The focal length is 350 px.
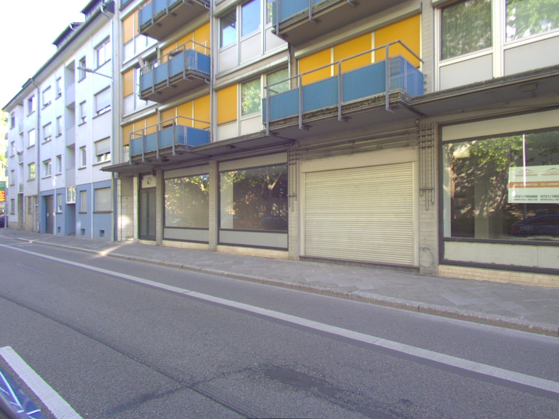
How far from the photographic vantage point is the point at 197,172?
46.1 ft

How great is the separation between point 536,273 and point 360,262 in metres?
3.73

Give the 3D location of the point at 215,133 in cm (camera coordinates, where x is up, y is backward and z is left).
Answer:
(278, -1322, 243)

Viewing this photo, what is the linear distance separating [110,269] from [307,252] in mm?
5933

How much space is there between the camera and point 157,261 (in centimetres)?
1153

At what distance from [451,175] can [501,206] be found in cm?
699

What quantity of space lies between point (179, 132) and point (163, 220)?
16.4 ft

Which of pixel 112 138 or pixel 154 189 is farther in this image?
pixel 112 138

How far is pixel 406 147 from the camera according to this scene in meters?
8.29

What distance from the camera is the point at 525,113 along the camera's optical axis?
22.3 ft

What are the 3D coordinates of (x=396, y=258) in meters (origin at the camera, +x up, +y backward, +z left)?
(-1.16, -8.52, -2.86)

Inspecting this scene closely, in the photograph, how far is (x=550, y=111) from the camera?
258 inches

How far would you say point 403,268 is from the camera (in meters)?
8.32

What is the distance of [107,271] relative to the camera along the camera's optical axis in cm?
1014

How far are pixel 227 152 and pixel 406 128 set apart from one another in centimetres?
639

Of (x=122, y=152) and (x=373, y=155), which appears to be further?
(x=122, y=152)

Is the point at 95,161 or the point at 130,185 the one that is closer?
the point at 130,185

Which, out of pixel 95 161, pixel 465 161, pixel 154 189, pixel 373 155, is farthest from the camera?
pixel 95 161

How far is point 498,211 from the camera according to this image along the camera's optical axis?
532 inches

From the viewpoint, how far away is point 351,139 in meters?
9.11

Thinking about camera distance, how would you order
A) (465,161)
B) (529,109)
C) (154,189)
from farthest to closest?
(154,189), (465,161), (529,109)

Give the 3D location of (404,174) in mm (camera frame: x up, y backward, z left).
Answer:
(811, -8365, -3012)

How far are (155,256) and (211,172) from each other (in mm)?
3606
